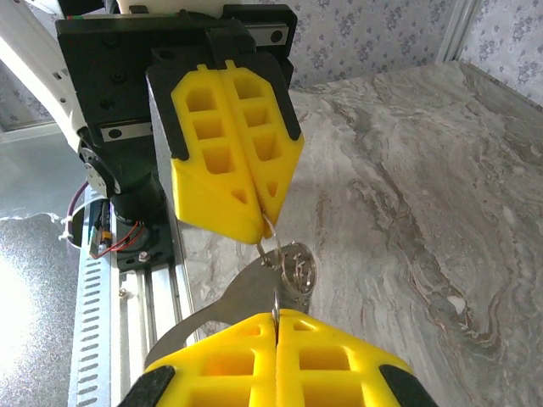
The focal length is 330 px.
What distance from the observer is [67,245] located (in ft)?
1.46

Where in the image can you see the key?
(297, 267)

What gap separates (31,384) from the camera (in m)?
0.33

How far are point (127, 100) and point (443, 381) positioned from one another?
367 mm

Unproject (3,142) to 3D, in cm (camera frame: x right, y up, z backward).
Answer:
(-49.2, 11.2, -60.1)

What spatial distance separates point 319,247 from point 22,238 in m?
0.41

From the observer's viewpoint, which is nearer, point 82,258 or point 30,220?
point 82,258

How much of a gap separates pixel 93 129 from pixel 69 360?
30.6 centimetres

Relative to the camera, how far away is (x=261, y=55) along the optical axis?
0.432ft

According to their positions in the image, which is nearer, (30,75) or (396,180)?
(30,75)

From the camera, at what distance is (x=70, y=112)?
1.157 ft

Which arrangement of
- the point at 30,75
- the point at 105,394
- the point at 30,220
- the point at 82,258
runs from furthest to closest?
the point at 30,220, the point at 82,258, the point at 30,75, the point at 105,394

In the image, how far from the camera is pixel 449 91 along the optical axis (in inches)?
27.41

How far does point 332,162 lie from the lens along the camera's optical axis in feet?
1.80

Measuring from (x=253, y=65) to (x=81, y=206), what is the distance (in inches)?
18.20

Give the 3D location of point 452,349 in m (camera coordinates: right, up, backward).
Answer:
(0.189, -0.153, -0.344)

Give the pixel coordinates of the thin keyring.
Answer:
[269,233]

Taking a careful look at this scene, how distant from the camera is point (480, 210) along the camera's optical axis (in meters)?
0.47

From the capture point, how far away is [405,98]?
67.8 cm
